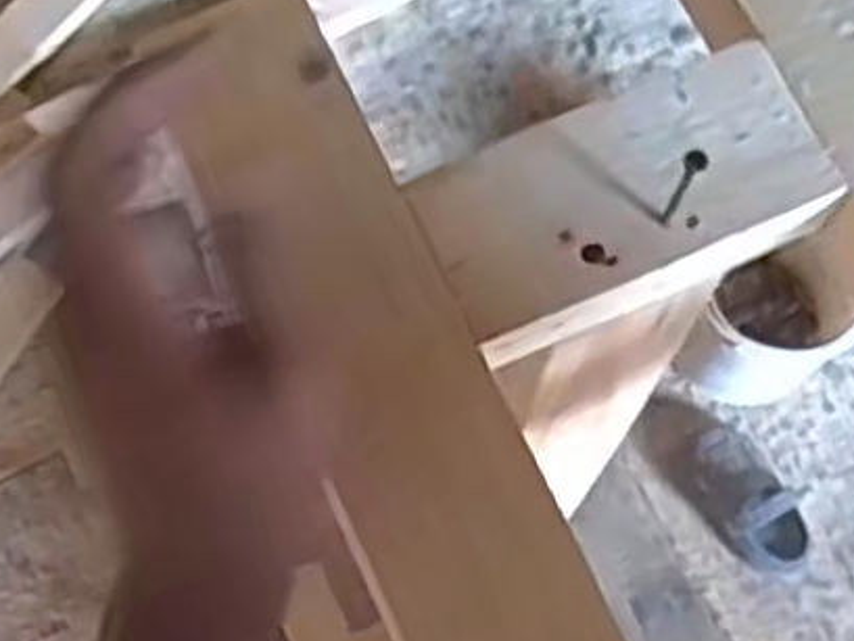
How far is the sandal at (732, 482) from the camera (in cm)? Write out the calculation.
Endpoints: (651, 401), (804, 563)
Actual size ≈ 24.7 cm
Apparent size = √((804 − 651)² + (563 − 401)²) = 223 px
Focal length ≈ 1350 px
Distance from the camera = focal length × actual size ÷ apparent size = 1350 × 24.7 ÷ 223 = 149.5 cm
